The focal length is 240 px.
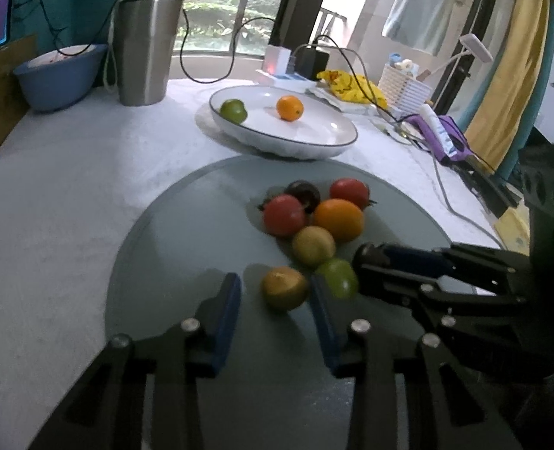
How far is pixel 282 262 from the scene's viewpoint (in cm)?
15.2

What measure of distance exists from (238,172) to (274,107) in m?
0.162

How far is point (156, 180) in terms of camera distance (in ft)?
0.564

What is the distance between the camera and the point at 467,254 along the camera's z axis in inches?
5.11

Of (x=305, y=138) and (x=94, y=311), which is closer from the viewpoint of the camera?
(x=94, y=311)

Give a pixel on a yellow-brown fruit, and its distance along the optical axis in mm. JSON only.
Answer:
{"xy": [284, 288], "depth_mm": 119}

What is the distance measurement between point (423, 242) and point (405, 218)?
32 mm

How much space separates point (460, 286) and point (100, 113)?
458mm

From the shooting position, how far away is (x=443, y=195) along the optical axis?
0.282 m

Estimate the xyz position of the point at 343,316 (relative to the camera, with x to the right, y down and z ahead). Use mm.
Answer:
(26, 36, 85)

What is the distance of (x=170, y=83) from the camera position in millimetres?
321

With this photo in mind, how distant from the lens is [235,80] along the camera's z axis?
38.6 cm

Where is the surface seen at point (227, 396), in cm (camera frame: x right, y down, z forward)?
(-2.3, 8.3, 9.2)

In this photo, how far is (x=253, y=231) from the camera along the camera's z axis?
0.162 metres

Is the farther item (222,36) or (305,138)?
(222,36)

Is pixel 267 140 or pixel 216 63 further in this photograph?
pixel 216 63

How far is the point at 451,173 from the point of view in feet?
1.193

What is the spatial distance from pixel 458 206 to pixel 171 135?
0.401 metres
